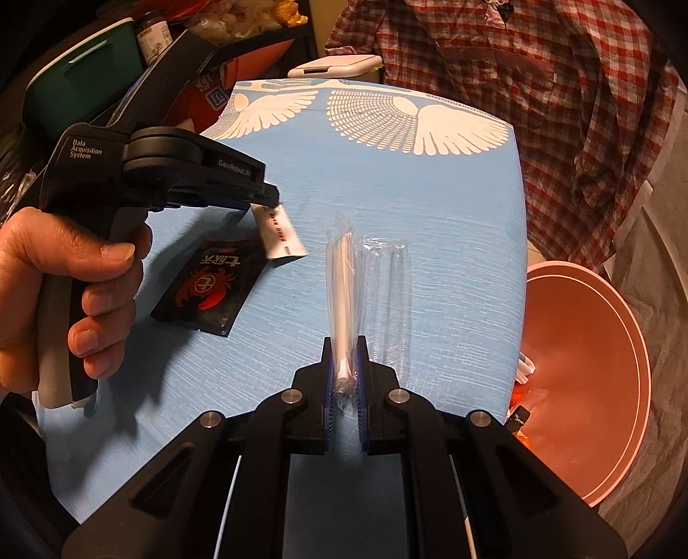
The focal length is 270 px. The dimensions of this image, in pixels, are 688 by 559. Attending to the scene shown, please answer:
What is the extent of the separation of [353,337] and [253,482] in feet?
0.310

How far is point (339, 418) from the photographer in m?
0.116

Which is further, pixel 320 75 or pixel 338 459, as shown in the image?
pixel 320 75

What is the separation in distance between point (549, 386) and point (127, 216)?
20.32 inches

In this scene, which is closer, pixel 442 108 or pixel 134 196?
pixel 134 196

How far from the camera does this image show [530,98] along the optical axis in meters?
0.332

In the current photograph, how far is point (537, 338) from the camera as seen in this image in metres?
0.299

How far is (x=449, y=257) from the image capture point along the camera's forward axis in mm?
163

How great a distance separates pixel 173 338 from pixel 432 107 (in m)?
0.409

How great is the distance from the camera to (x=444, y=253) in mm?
166

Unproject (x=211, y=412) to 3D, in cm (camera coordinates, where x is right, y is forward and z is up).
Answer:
(-4.0, 6.6, -3.9)

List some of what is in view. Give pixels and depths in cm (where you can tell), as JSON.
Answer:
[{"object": "orange bin", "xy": [602, 365]}, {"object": "plastic-wrapped straw", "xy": [343, 292], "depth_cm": 14.8}]

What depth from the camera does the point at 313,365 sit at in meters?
0.097

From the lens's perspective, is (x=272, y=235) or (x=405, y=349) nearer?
(x=405, y=349)

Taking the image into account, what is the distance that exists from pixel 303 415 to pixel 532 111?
621mm

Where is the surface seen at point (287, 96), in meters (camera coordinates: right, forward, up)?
(-0.096, 0.359, 0.313)

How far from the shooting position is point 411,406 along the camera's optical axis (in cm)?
7.2

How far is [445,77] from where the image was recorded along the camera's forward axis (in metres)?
0.501
